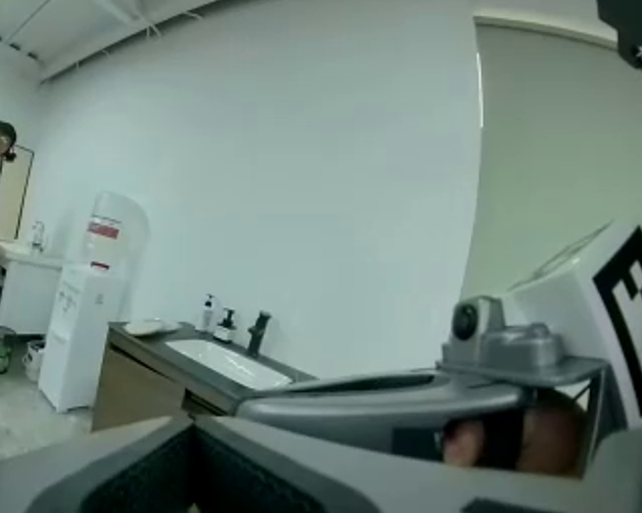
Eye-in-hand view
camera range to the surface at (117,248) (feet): 4.7
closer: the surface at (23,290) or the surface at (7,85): surface at (23,290)
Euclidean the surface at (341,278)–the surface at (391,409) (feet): 3.7
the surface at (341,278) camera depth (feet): 4.0
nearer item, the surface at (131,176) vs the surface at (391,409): surface at (391,409)
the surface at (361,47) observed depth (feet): 4.5
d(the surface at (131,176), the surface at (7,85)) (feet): 8.8
